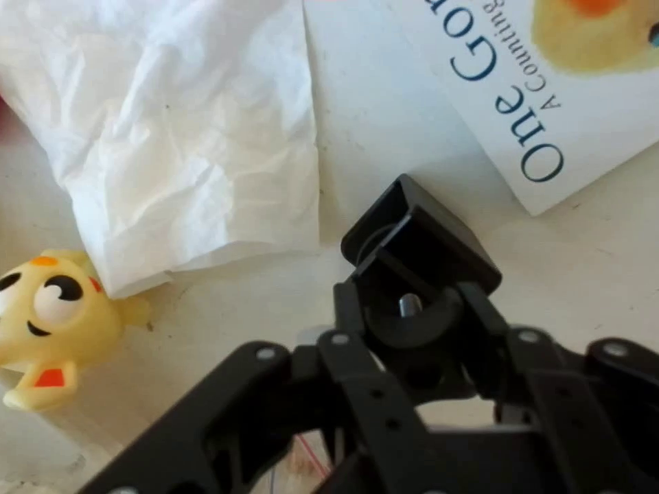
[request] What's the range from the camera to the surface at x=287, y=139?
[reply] 25.2 centimetres
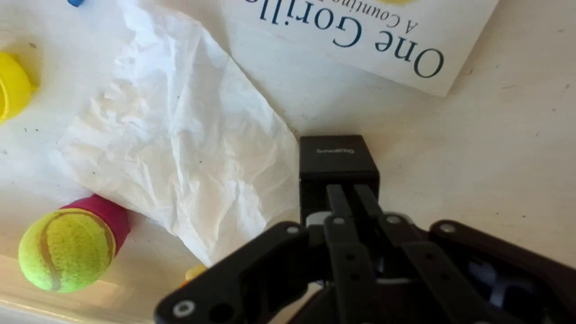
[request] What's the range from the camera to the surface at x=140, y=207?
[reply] 26.6 centimetres
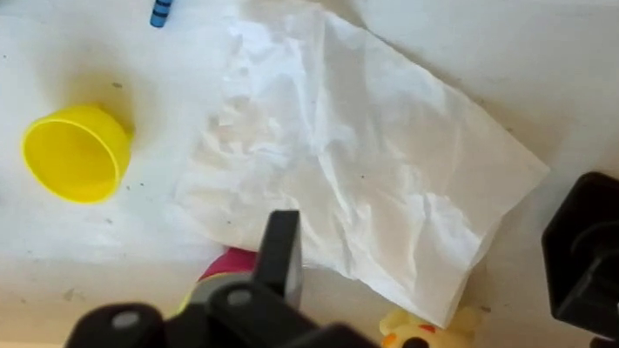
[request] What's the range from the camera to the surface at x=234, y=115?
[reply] 36.6 centimetres
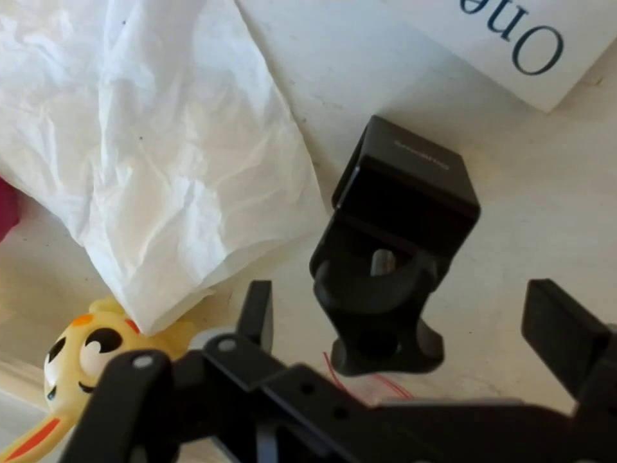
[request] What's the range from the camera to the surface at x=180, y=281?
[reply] 21.3 centimetres
